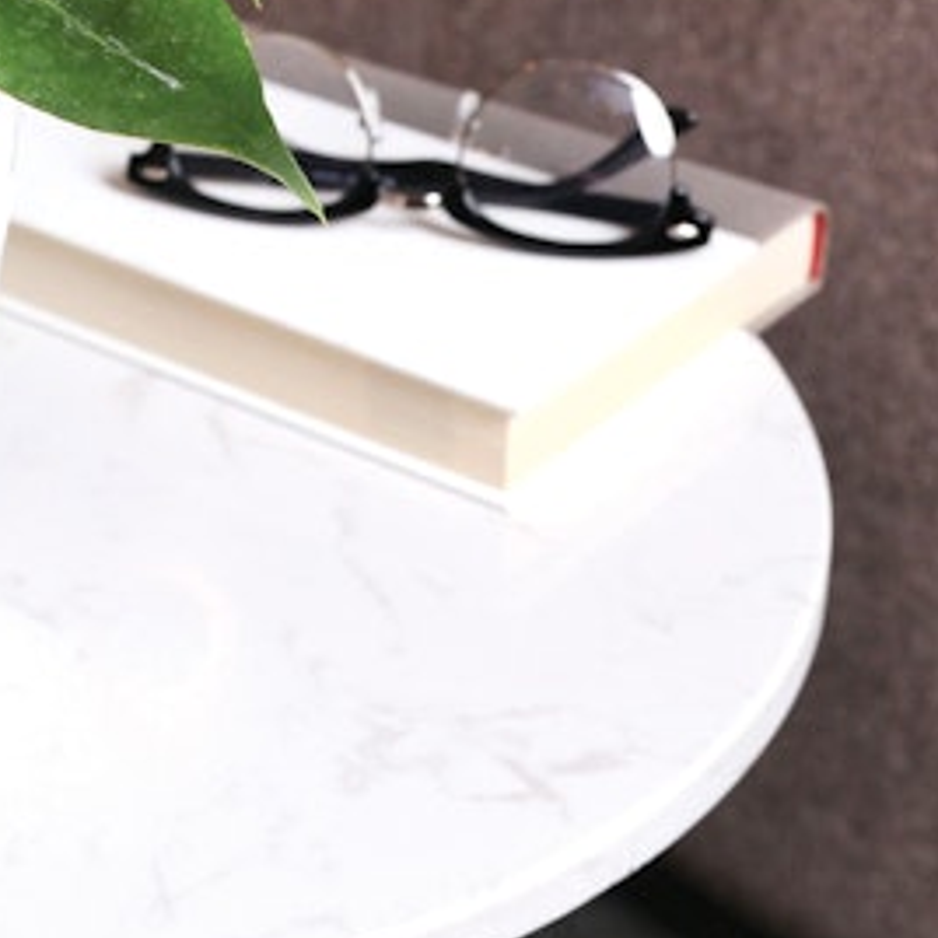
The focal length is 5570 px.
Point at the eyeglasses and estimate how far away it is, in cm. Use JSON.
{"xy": [491, 169], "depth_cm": 139.4}
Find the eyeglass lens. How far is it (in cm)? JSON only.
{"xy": [568, 159], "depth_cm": 139.7}
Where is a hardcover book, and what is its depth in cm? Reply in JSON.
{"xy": [393, 299], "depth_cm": 133.3}
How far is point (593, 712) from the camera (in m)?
1.219
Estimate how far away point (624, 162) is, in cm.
137.6
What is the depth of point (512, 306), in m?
1.332
